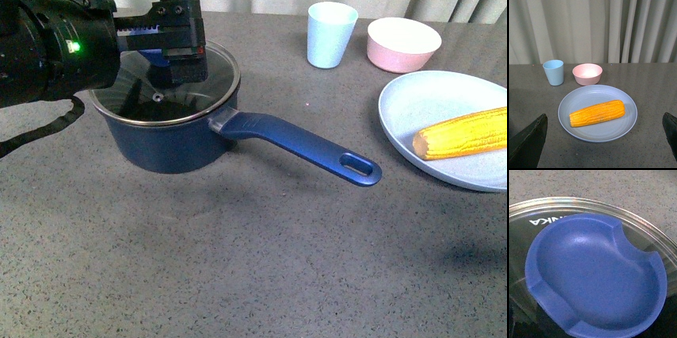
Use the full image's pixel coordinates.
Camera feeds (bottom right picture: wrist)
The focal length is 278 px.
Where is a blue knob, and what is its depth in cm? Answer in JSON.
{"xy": [596, 278], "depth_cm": 12.1}
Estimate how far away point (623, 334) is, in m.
0.100
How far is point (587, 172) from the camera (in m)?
0.361
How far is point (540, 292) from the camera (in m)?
0.110
